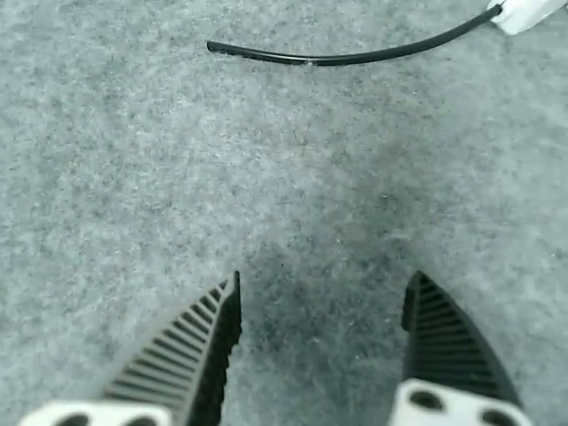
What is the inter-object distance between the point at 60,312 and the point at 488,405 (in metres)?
0.141

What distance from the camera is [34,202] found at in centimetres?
15.9

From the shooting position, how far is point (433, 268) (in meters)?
0.156

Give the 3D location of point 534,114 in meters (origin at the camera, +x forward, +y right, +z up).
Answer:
(0.174, 0.110, 0.043)

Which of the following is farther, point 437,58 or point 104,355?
point 437,58

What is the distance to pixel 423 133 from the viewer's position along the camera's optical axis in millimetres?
171

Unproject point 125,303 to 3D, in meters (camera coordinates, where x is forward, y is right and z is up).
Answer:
(0.150, -0.058, -0.033)

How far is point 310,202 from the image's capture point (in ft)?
0.532

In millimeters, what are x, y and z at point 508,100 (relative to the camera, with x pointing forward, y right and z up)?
(176, 99, 49)

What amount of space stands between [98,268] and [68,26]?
4.42 inches

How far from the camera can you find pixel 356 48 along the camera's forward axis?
0.600 feet

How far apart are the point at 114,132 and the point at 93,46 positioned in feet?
0.144

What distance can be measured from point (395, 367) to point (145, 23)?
18.0 centimetres

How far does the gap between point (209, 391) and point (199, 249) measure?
0.074 m

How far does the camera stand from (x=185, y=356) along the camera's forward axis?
0.298 ft

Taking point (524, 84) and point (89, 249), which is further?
point (524, 84)

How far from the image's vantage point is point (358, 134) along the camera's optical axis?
170 millimetres

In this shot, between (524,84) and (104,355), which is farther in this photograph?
(524,84)

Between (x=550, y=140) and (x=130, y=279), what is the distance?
0.597 feet

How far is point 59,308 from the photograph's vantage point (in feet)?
0.488

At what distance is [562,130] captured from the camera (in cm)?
17.3
